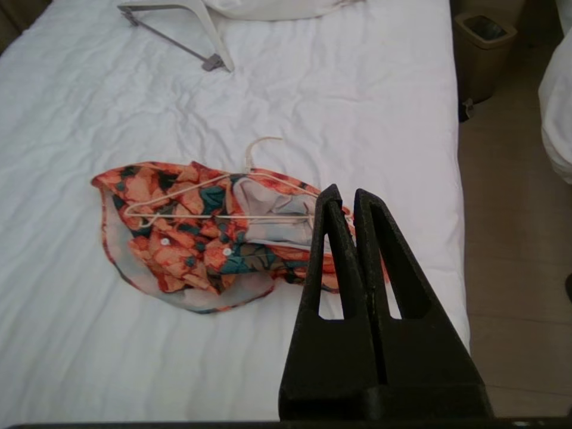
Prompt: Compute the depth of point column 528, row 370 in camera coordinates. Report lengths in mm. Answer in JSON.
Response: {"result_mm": 1035}

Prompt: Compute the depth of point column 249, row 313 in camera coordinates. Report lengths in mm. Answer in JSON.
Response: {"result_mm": 604}

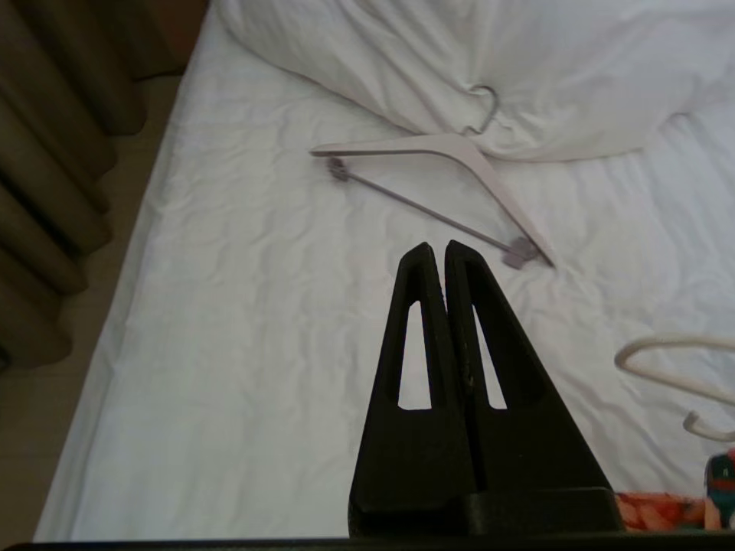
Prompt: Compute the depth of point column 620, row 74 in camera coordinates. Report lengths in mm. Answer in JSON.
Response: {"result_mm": 755}

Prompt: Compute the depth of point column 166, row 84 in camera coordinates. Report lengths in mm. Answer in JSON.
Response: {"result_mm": 1951}

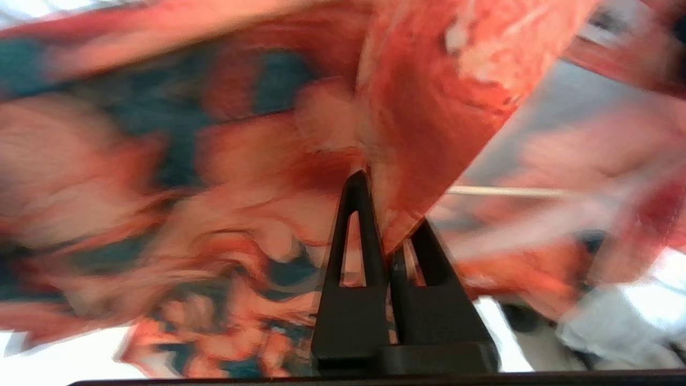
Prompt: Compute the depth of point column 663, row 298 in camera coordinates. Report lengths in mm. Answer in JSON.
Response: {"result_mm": 907}

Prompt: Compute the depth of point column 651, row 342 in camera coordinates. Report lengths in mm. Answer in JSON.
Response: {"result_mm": 920}

